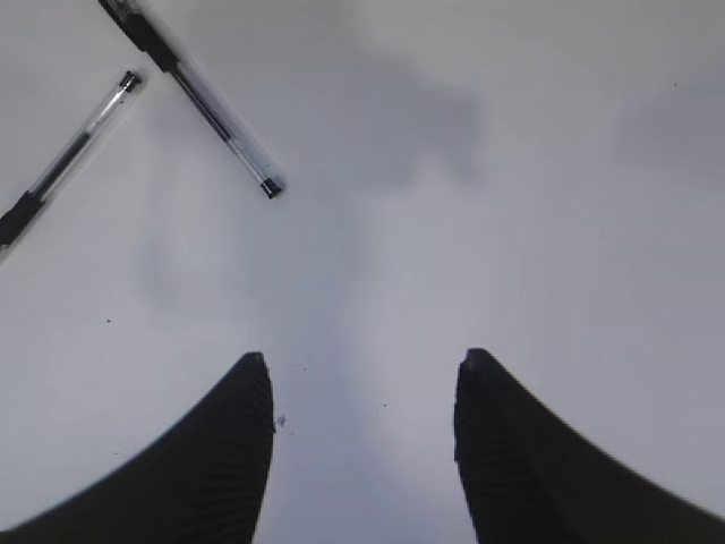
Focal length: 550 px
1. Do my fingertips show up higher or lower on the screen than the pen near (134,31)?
Lower
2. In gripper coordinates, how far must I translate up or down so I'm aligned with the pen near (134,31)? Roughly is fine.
6 cm up
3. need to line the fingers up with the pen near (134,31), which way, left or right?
Left
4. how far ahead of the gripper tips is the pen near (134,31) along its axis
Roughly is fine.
About 20 cm
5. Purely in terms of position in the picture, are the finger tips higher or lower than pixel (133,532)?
Higher
